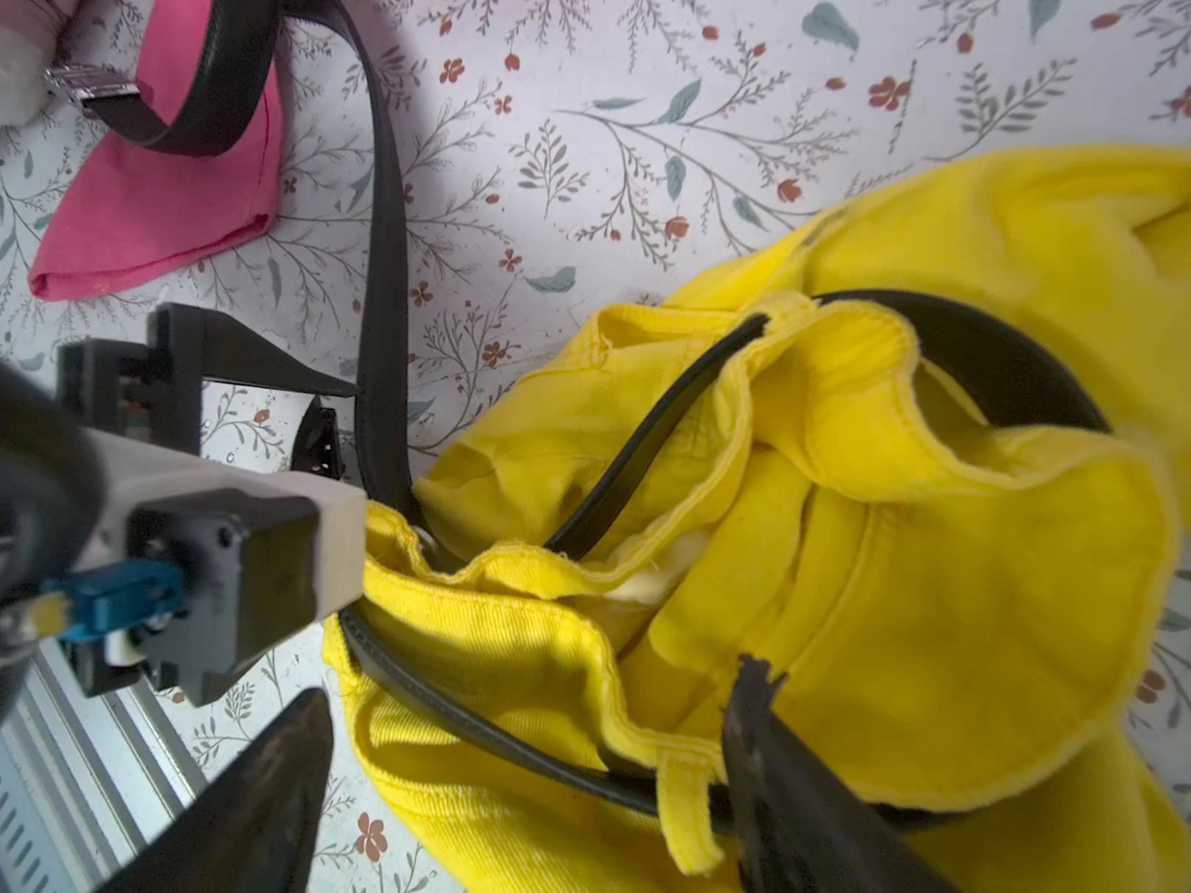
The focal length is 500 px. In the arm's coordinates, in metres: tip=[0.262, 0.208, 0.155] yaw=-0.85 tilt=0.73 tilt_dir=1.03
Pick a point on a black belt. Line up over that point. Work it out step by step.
Black belt: pixel (1023, 388)
Spot straight below the gripper: (575, 673)
Offset right in the image ≈ 0.140 m
Offset up in the image ≈ 0.079 m
Image right, in the arm's axes = (cos(yaw), sin(yaw)) = (cos(-0.85), sin(-0.85)) = (0.660, -0.751)
Image up, in the arm's axes = (-sin(yaw), cos(yaw)) = (0.751, 0.660)
Move = offset right × image right + offset up × image up = 0.140 × (0.660, -0.751) + 0.079 × (0.751, 0.660) = (0.152, -0.053) m
Target = tip + move = (0.262, 0.208) + (0.152, -0.053) = (0.414, 0.155) m
Length of the move = √(0.152² + (-0.053)²) = 0.161 m
Lined up already (within 0.02 m)? 0.161 ≥ 0.02, so no
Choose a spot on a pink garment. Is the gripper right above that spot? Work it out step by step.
Pink garment: pixel (149, 212)
Spot straight below the gripper: (575, 673)
Offset right in the image ≈ -0.308 m
Offset up in the image ≈ 0.244 m
Image right, in the arm's axes = (cos(yaw), sin(yaw)) = (cos(-0.85), sin(-0.85)) = (0.660, -0.751)
Image up, in the arm's axes = (-sin(yaw), cos(yaw)) = (0.751, 0.660)
Move = offset right × image right + offset up × image up = -0.308 × (0.660, -0.751) + 0.244 × (0.751, 0.660) = (-0.020, 0.392) m
Target = tip + move = (0.262, 0.208) + (-0.020, 0.392) = (0.242, 0.600) m
Length of the move = √((-0.020)² + 0.392²) = 0.393 m
Lined up (within 0.02 m)? 0.393 ≥ 0.02, so no
